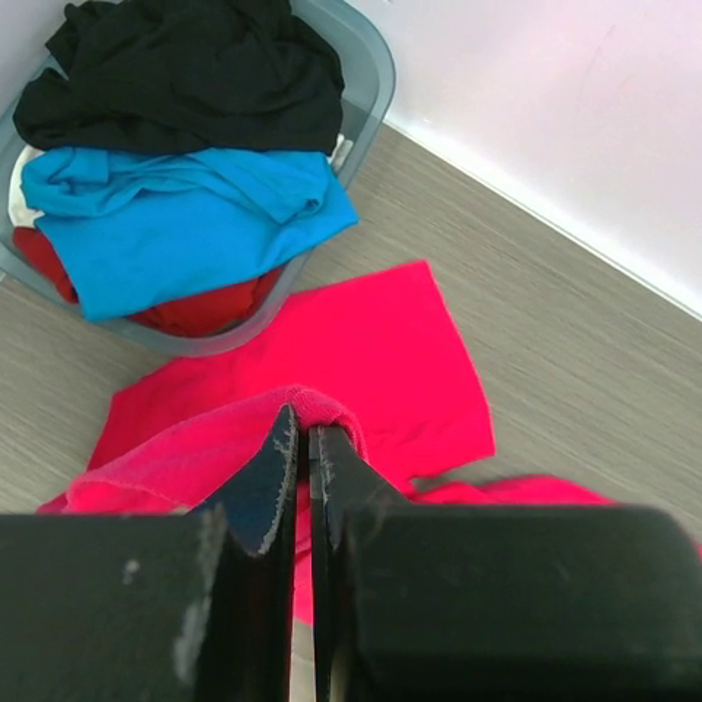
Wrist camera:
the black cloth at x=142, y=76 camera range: 0.425m.
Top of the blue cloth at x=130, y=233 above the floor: 0.111m.
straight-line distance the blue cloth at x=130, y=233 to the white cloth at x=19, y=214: 0.090m.
